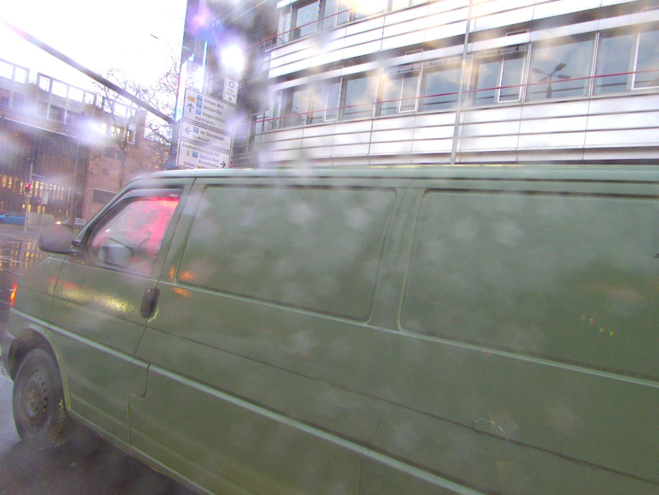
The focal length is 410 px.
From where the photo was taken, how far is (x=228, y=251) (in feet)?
6.53

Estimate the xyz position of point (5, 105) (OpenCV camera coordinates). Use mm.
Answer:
(-47642, -20021, 62183)

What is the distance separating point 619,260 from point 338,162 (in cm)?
109

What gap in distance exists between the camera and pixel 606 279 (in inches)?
46.7

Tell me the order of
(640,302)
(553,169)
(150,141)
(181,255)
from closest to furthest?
1. (640,302)
2. (553,169)
3. (181,255)
4. (150,141)

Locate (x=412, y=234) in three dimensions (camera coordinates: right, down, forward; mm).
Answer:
(287, -42, 1406)

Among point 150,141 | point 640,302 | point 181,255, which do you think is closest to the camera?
point 640,302

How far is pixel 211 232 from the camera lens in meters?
2.09

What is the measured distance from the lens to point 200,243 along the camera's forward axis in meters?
2.09

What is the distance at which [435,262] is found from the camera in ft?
4.23

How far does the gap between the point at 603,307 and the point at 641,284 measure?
11 centimetres

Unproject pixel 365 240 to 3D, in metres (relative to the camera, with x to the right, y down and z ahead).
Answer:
(0.13, -0.02, 1.47)

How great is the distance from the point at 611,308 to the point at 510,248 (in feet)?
1.11

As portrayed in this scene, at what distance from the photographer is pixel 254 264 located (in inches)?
68.3

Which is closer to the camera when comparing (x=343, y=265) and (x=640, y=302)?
(x=640, y=302)

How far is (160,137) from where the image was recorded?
1542cm

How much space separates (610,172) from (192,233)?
1.82 meters

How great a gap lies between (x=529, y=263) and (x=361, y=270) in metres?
0.54

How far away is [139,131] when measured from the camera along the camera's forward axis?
15.2 metres

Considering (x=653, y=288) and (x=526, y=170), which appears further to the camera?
(x=526, y=170)

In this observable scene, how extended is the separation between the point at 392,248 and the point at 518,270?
0.41 metres

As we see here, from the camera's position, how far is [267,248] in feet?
5.60

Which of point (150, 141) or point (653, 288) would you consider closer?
point (653, 288)
